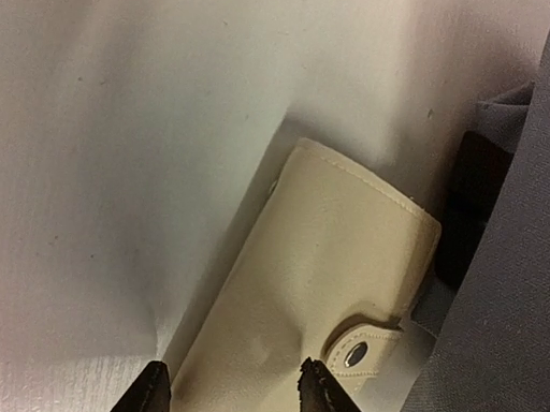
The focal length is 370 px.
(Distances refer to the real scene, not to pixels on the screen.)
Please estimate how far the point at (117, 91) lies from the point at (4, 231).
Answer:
approximately 4.3 cm
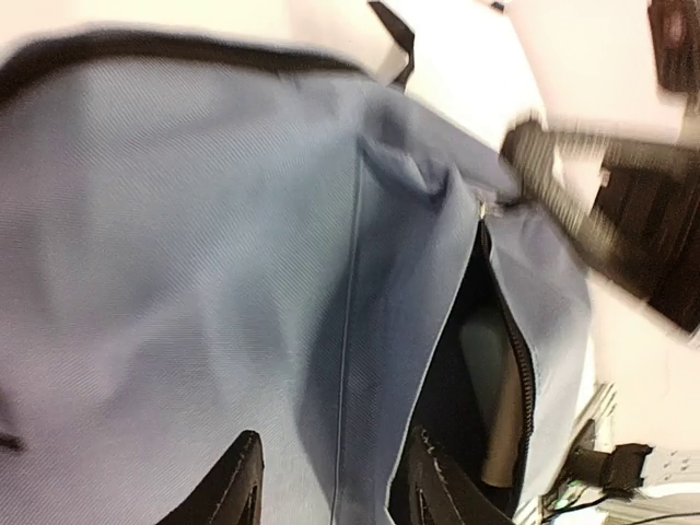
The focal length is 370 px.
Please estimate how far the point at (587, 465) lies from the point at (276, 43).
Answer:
approximately 66.2 cm
